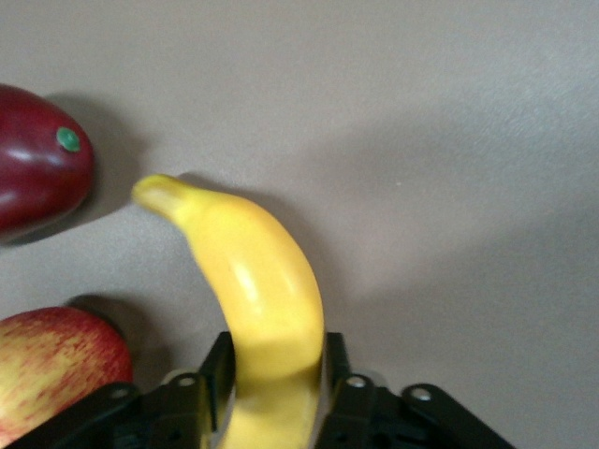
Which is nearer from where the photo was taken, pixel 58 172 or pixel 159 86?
pixel 58 172

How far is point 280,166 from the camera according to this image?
0.167m

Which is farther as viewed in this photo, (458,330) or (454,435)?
(458,330)

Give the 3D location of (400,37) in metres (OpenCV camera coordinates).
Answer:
(0.042, -0.082, 0.156)

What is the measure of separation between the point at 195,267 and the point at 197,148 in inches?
2.24

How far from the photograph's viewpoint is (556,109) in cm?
15.2

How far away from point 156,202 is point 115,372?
0.253 feet

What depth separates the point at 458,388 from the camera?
168 millimetres

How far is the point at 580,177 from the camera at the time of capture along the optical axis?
0.503 ft

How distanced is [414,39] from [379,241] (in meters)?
0.089

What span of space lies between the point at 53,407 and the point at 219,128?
5.03 inches

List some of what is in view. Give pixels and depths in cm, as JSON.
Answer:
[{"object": "banana", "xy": [257, 290], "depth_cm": 13.5}]

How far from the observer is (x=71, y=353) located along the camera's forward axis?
0.144 meters

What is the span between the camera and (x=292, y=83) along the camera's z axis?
162 millimetres

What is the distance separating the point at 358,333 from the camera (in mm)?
171

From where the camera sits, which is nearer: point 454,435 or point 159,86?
point 454,435

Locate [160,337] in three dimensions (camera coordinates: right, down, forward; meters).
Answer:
(-0.072, 0.055, 0.182)

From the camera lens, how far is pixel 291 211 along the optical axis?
0.168 metres
